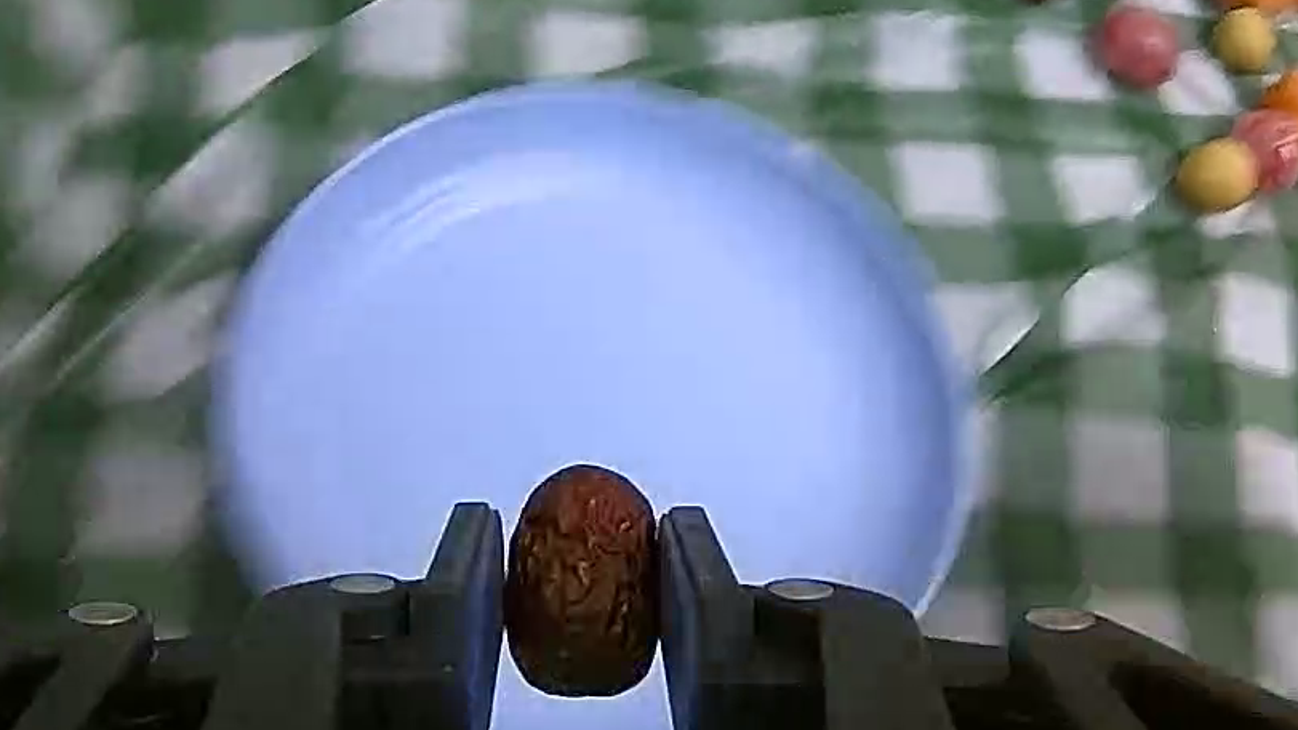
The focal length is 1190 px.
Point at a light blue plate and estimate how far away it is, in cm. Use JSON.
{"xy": [642, 284], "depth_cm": 34.4}
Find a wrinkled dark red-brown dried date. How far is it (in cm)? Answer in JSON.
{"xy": [581, 565], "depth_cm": 12.9}
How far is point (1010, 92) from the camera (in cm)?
40.8
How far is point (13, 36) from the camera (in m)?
0.30
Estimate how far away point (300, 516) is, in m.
0.29
